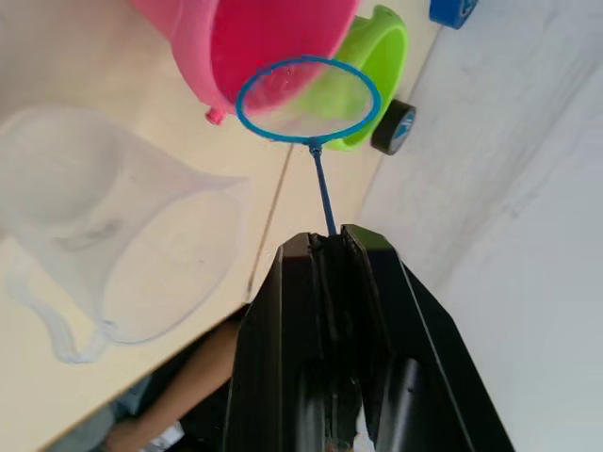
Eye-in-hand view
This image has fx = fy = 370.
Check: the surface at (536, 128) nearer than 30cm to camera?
no

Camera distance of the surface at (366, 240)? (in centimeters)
7.7

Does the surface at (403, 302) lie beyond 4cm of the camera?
yes

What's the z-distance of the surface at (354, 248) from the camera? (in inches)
3.0

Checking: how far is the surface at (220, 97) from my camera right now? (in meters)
0.179

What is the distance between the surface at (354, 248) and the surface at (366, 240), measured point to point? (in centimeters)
0.4

